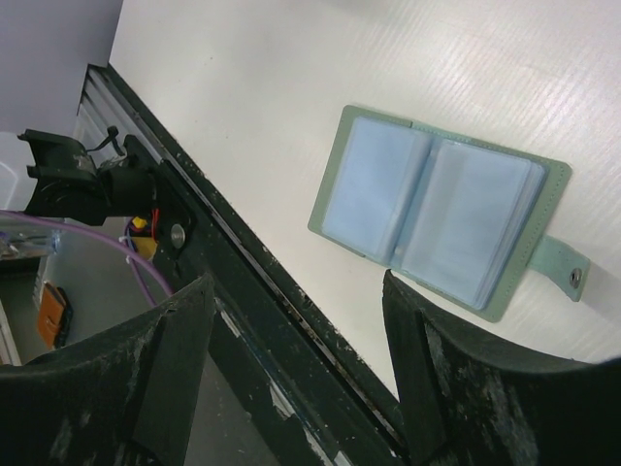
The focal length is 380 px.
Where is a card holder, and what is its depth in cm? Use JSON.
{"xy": [449, 209], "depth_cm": 24.4}
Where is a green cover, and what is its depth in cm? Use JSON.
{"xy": [559, 172], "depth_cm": 21.1}
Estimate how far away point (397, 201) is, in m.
0.267
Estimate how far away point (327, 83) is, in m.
0.313
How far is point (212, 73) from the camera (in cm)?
41.1
